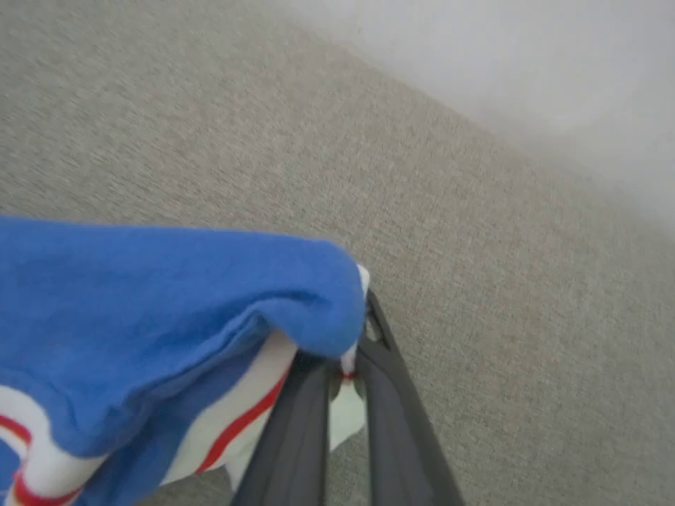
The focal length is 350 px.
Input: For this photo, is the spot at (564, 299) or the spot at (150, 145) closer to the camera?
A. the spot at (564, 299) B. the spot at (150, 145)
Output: B
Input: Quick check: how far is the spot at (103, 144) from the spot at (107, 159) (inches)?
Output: 0.3 inches
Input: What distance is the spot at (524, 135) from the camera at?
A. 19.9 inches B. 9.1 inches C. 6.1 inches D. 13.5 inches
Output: D
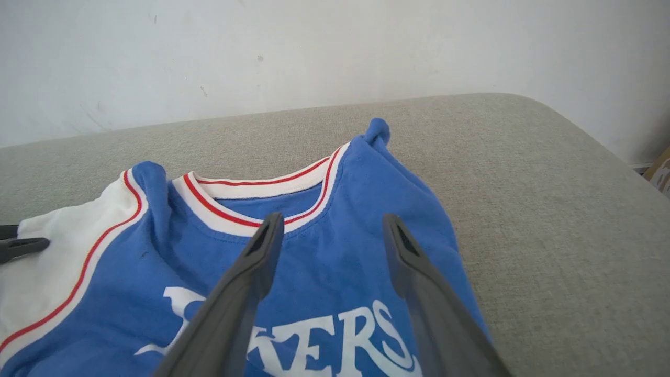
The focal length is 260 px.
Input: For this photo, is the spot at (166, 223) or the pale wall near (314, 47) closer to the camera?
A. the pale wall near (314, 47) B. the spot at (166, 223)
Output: B
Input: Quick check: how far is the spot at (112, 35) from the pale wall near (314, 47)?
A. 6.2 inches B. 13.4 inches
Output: B
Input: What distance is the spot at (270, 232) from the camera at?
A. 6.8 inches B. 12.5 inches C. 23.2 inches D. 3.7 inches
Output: D
